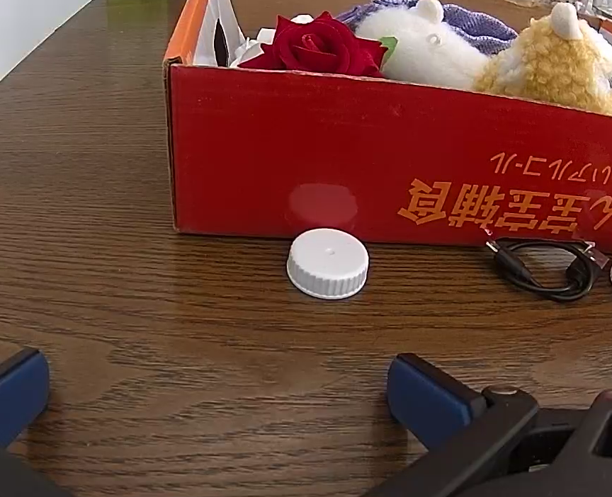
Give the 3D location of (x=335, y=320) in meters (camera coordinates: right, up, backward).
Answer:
(0.011, -0.025, -0.185)

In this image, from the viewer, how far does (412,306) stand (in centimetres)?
19.5

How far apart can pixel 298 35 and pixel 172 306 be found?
0.119 m

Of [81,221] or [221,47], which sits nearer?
[81,221]

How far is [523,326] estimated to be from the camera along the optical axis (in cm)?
19.2

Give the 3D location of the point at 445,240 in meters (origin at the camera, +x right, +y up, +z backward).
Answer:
(0.059, 0.003, -0.217)

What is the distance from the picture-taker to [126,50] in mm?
374

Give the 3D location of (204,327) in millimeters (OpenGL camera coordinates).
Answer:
(-34, -27, -175)

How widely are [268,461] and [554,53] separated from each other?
0.581 feet

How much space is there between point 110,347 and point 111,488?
0.051 metres

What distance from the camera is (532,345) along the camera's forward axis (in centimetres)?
18.5

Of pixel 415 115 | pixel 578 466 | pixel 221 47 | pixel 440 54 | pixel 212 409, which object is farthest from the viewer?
pixel 221 47

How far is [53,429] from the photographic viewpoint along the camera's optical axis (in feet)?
0.446

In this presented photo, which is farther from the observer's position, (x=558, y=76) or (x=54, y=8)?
(x=54, y=8)

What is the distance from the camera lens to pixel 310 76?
163 millimetres

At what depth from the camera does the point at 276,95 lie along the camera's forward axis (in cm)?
16.7

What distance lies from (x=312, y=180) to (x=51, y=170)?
0.135 metres

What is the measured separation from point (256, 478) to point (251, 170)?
10.5cm

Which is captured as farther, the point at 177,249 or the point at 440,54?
the point at 440,54

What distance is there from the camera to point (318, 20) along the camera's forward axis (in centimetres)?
21.3

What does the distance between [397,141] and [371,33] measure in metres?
0.082

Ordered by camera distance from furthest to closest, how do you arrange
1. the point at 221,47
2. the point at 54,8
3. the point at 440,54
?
the point at 54,8, the point at 221,47, the point at 440,54

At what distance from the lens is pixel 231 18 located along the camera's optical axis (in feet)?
1.137
